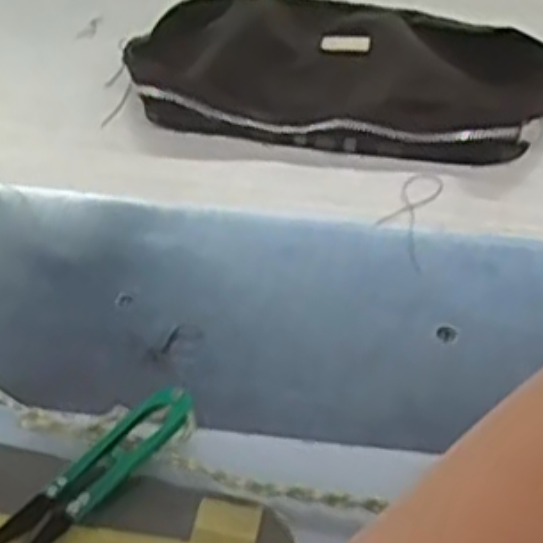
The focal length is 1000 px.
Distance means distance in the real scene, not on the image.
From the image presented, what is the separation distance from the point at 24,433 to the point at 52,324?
7.0 centimetres

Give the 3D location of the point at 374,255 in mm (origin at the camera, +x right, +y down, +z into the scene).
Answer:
(51, -8, 499)

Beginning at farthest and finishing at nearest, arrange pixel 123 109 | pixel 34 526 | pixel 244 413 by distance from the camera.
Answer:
pixel 123 109 > pixel 244 413 > pixel 34 526

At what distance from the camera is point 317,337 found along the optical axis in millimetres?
459

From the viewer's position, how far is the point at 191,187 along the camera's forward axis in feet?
1.846

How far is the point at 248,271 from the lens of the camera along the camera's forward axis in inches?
18.84

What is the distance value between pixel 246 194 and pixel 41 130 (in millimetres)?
127

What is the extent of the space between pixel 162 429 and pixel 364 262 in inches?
5.65

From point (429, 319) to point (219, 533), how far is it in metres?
0.147

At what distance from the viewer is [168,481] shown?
0.395m

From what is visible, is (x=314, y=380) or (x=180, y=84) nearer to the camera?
(x=314, y=380)

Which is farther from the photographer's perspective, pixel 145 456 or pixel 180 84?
pixel 180 84

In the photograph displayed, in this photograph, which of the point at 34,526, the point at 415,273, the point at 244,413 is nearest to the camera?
the point at 34,526

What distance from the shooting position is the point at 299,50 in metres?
0.649

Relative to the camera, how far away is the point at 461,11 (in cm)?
71.6

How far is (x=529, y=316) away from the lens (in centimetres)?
45.9

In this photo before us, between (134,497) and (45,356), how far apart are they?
0.089 meters

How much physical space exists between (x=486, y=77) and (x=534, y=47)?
1.27 inches

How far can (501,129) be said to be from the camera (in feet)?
1.851

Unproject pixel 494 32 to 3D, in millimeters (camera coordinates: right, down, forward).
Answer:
(137, -146, 637)

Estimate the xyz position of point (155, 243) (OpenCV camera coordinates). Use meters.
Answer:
(-0.058, -0.014, 0.506)

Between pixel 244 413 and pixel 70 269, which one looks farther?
pixel 70 269

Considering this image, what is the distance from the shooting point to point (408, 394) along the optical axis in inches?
17.11
